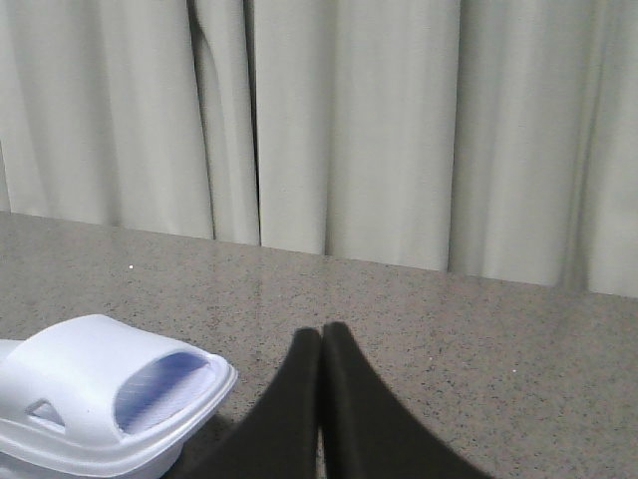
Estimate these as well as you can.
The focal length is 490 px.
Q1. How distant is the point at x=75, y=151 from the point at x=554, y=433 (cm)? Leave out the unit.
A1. 71.7

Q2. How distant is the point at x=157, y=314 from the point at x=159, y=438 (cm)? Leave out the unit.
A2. 29.4

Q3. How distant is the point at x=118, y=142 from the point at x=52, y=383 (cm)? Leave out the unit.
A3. 56.0

